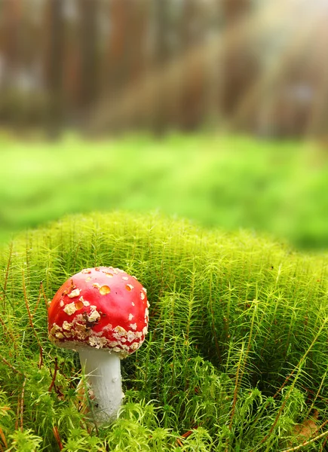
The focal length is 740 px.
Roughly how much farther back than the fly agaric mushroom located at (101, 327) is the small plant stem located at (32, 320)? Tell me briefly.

By about 7.3 centimeters.

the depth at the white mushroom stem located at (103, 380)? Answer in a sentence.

It's 43.4 centimeters away.

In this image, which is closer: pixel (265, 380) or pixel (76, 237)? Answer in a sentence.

That's pixel (265, 380).

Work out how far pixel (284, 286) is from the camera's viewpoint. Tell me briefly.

Depth: 52.2 centimeters.

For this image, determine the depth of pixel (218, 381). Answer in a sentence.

I'd estimate 44.4 centimeters.

